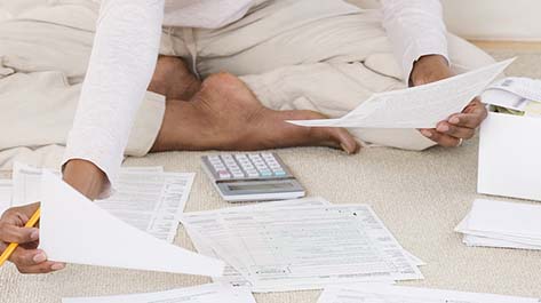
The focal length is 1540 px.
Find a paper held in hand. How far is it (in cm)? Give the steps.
Pixel: (416, 102)
Edges: (291, 122), (512, 61)
Span in pixels = √((512 - 291)² + (122 - 61)²) = 229 px
Actual span ≈ 28.9 cm
Depth = focal length · actual span / span in pixels = 1540 · 28.9 / 229 = 194.3 cm
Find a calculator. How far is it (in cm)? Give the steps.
Pixel: (252, 177)
Edges: (204, 168), (303, 188)
Span in pixels = √((303 - 204)² + (188 - 168)²) = 101 px
Actual span ≈ 13.9 cm
Depth = focal length · actual span / span in pixels = 1540 · 13.9 / 101 = 211.9 cm
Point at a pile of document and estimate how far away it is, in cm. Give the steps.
Pixel: (301, 246)
Edges: (187, 230), (420, 262)
Span in pixels = √((420 - 187)² + (262 - 230)²) = 235 px
Actual span ≈ 29.3 cm
Depth = focal length · actual span / span in pixels = 1540 · 29.3 / 235 = 192.0 cm
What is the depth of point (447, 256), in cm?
192.5
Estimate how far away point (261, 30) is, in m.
2.36
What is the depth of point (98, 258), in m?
1.65
